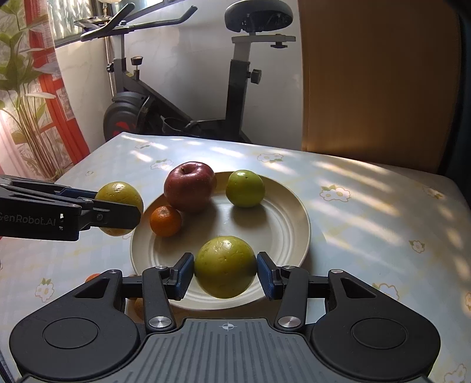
Query: Suppose a person claims the red apple is farther from the lens than the green lime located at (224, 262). Is that person wrong or right?
Result: right
Query: If they were exactly equal in size, which would fill less of the frame: the green lime or the small orange located at (165, 218)?
Result: the small orange
